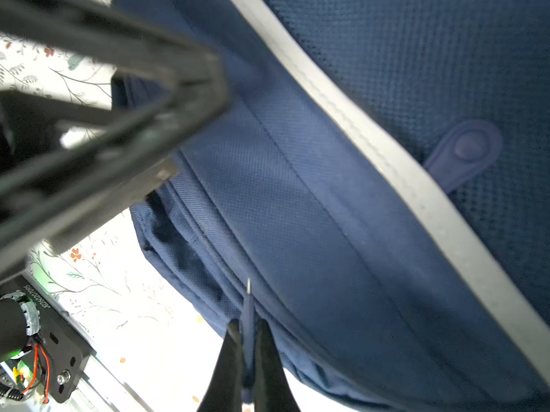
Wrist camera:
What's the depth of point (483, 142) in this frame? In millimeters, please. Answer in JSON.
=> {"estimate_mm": 70}
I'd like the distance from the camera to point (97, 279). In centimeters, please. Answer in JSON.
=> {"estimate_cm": 23.8}
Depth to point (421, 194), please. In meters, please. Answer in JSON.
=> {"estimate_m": 0.075}
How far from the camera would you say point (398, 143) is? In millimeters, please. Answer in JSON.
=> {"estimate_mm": 76}
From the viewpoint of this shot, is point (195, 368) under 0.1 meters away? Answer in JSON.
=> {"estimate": false}
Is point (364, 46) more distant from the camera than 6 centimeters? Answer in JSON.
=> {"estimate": true}
